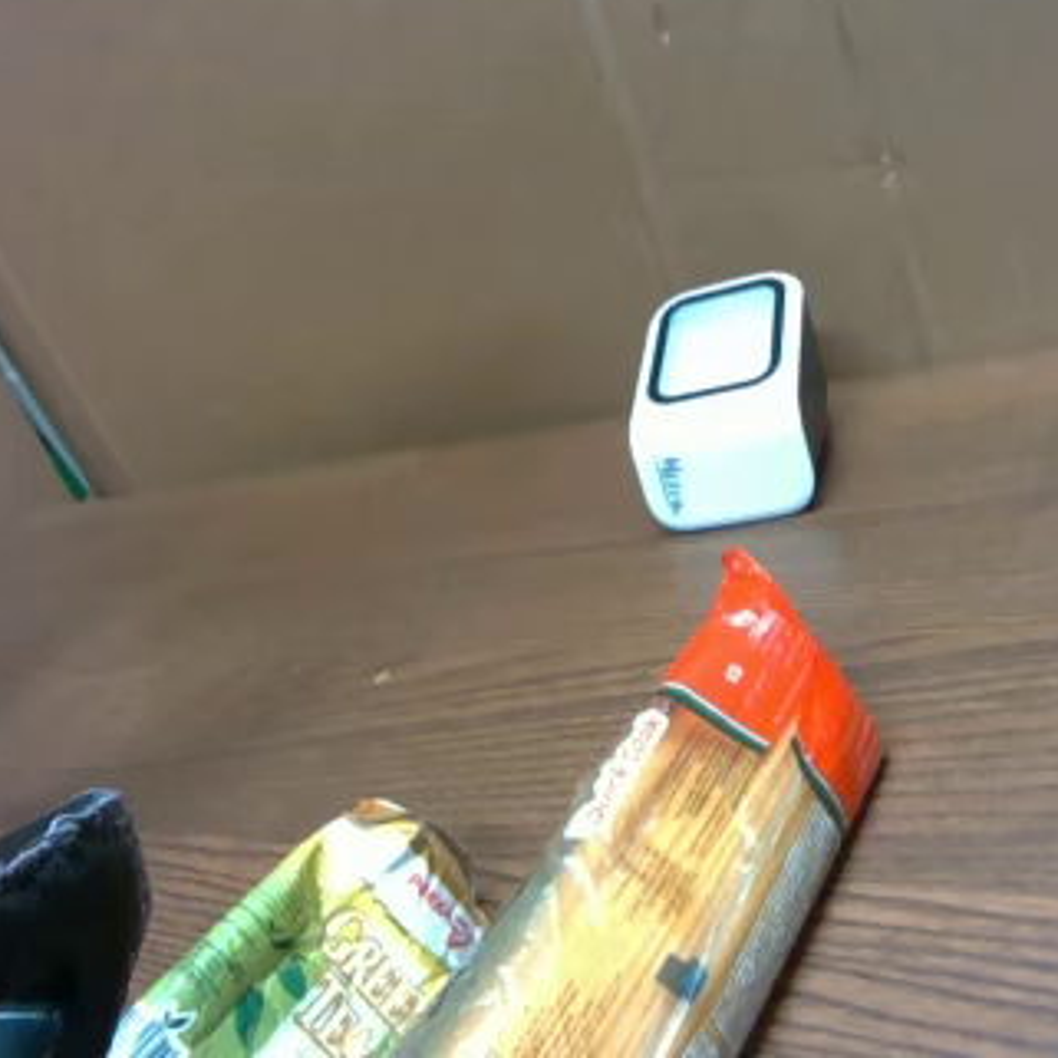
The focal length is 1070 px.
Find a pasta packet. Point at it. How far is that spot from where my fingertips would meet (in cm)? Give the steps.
Where the fingertips would meet: at (657, 852), depth ~ 9.5 cm
Pasta packet: at (637, 947), depth ~ 26.9 cm
Forward = object depth - fingertip depth = 26.9 - 9.5 = 17.4 cm
Right of the fingertips ~ -0.5 cm
Down from the fingertips ~ 8.9 cm
Straight-line distance = sqrt(forward**2 + right**2 + down**2) = sqrt(17.4**2 + (-0.5)**2 + 8.9**2) = 19.6 cm
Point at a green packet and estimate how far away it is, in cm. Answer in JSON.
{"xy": [327, 957], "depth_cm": 31.4}
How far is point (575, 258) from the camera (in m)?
0.702
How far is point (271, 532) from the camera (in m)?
0.763
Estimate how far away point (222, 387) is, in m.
0.906
